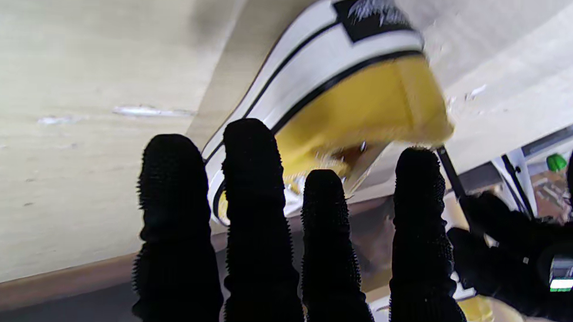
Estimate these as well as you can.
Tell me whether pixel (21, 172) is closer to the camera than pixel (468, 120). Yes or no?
Yes
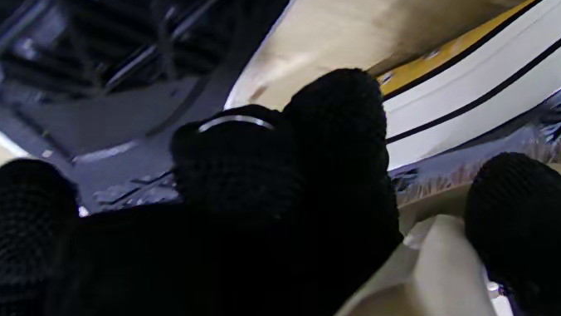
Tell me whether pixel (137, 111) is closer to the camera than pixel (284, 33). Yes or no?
Yes
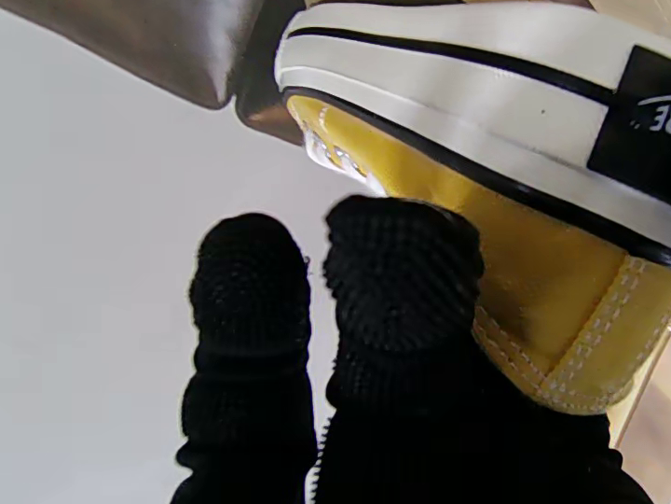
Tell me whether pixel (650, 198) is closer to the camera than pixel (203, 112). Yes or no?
Yes
